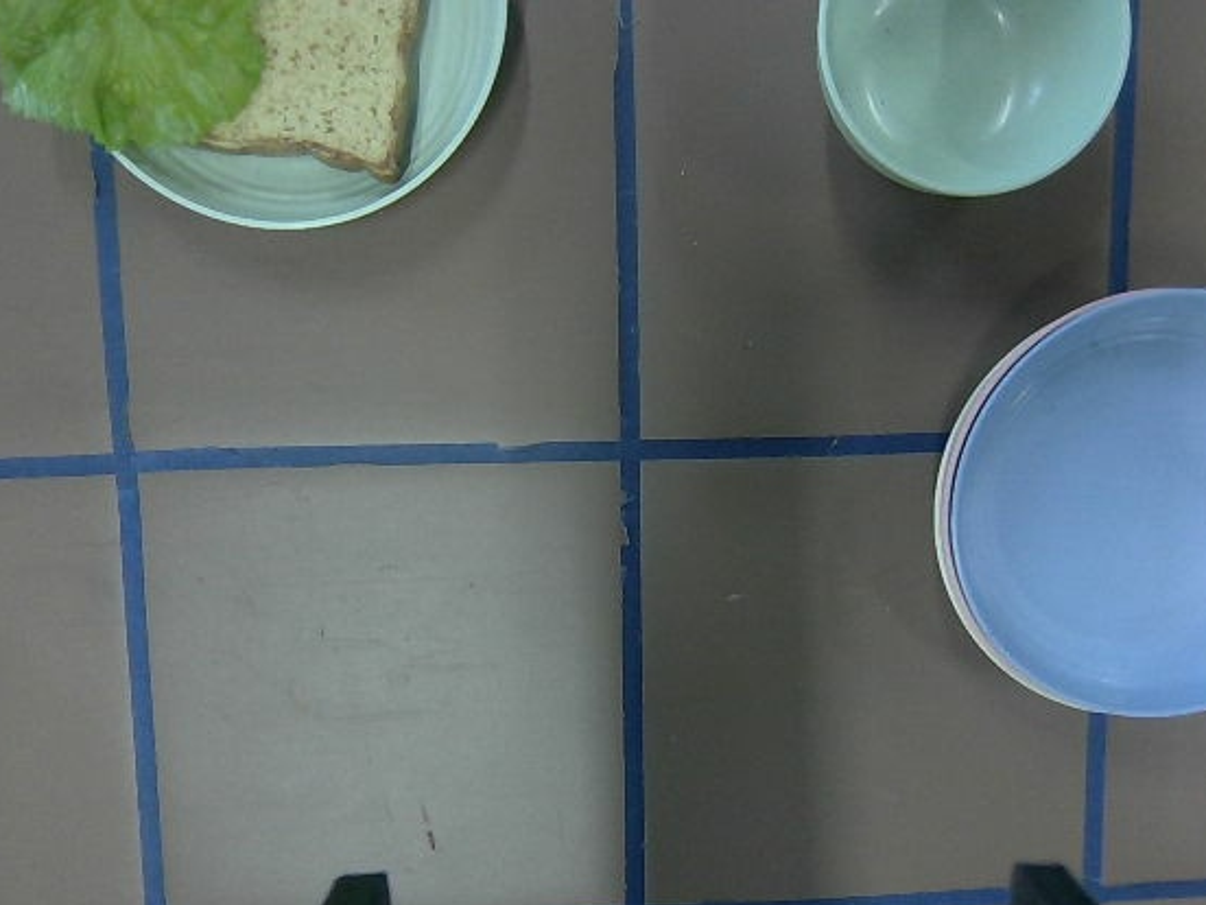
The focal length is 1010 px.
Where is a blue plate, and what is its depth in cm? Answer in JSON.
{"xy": [1130, 501], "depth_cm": 50.4}
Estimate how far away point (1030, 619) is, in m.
0.504
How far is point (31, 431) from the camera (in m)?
0.481
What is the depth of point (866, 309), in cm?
49.5
